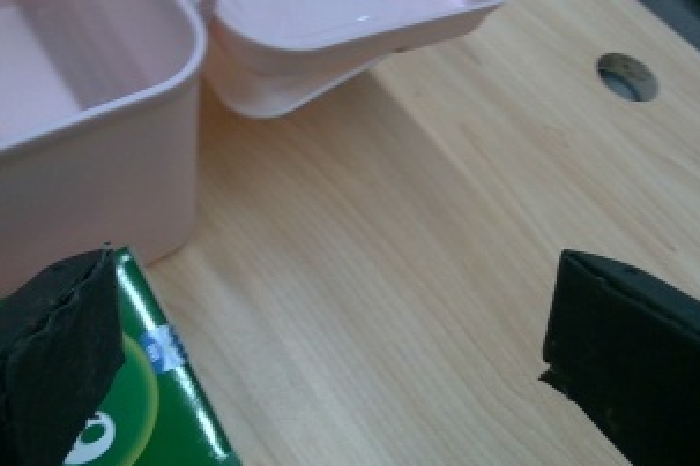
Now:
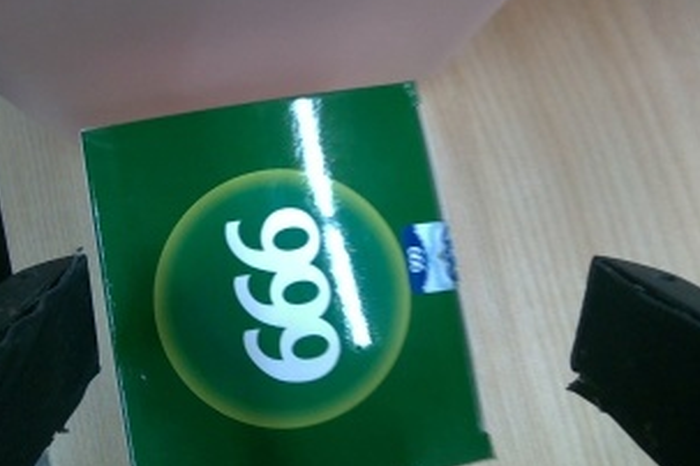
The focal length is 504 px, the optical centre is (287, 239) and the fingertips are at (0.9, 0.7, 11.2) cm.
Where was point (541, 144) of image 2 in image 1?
[287, 254]
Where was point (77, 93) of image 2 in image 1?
out of view
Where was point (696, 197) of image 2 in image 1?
[405, 254]
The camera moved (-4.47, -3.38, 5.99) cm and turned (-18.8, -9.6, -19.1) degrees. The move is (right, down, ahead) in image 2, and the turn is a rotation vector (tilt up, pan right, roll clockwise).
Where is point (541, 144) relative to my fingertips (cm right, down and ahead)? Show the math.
Same point in image 1: (287, 254)
Lens distortion: small
With the camera's turn undone = (287, 254) rotated by (18.8, 9.6, 19.1) degrees = (397, 100)
Disparity in x = 397 - 541 = -144 px
Pixels from centre = 397 - 287 = 110 px
Depth = (focal length × move right - pixels from centre × move ahead) / disparity = (504 × (-4.47) - 110 × 5.99) / (-144) = (-2252.88 - 658.9) / (-144) = -2911.78 / (-144) = 20.2 cm
Right of the camera = (x - centre x) × depth / focal length = (541 - 287) × 20.2 / 504 = 10.2 cm
Down from the camera = (y - centre y) × depth / focal length = (144 - 239) × 20.2 / 504 = -3.8 cm
From the fingertips = (right, down, depth) - fingertips = (10.2, -3.8, 20.2) - (0.9, 0.7, 11.2) = (9.3, -4.5, 9.0) cm
Would closing now pinch that exact spot? no
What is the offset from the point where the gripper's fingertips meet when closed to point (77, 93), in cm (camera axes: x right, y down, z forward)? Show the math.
Same point in image 1: out of view, so can't triangulate
Depth by eye ≈ 13.4 cm
Right of the camera = (x - centre x) × depth / focal length = (77 - 287) × 13.4 / 504 = -5.6 cm
Down from the camera = (y - centre y) × depth / focal length = (93 - 239) × 13.4 / 504 = -3.9 cm
From the fingertips = (right, down, depth) - fingertips = (-5.6, -3.9, 13.4) - (0.9, 0.7, 11.2) = (-6.5, -4.6, 2.2) cm
Would closing now pinch that exact spot? no
